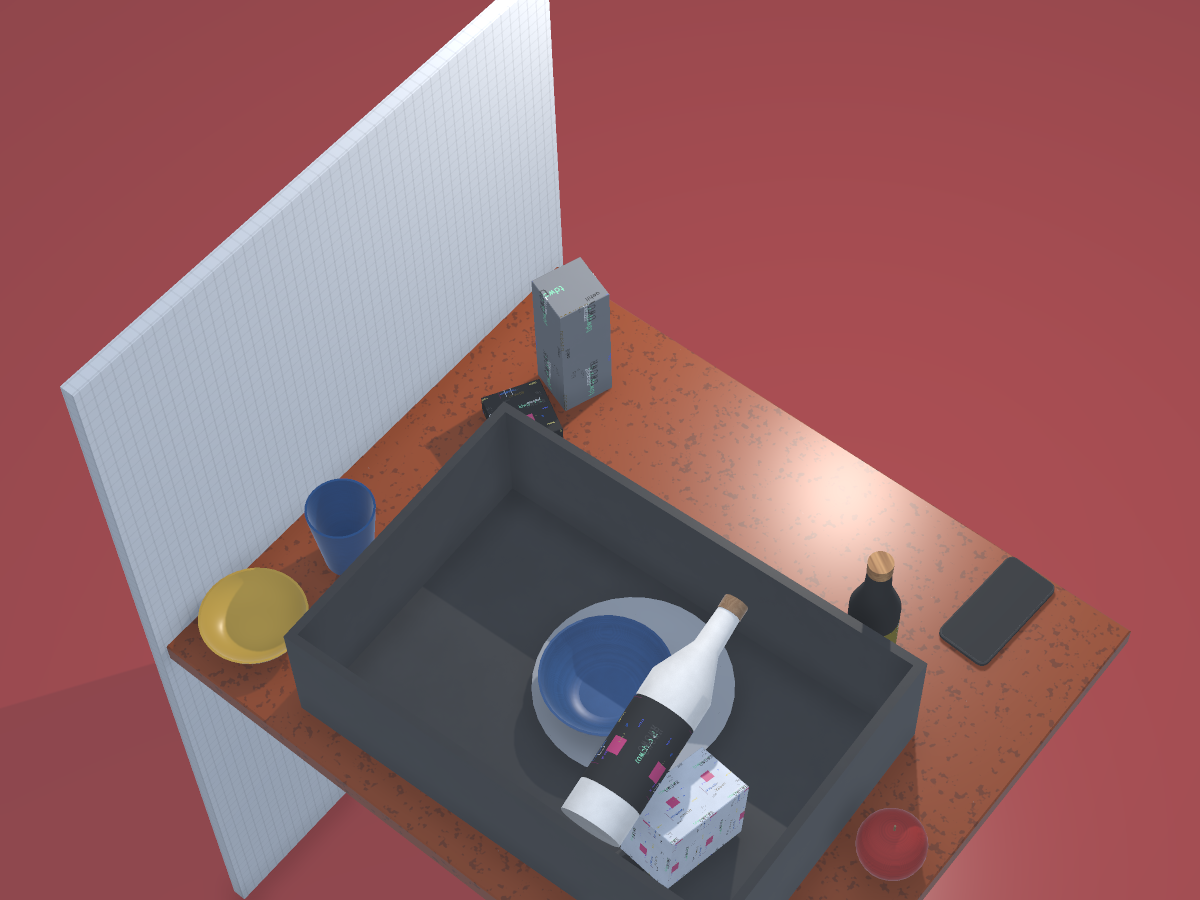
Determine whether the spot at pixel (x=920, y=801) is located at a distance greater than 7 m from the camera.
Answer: No
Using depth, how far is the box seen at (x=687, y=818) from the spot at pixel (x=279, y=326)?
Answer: Looks like 0.71 m.
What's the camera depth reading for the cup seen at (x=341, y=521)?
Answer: 3.07 m.
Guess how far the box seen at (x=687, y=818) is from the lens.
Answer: 2.76 m from the camera.
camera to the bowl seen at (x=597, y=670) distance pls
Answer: It's 2.97 m away.
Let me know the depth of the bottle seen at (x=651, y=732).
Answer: 2.72 m.
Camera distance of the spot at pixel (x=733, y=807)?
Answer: 2.79 m from the camera.
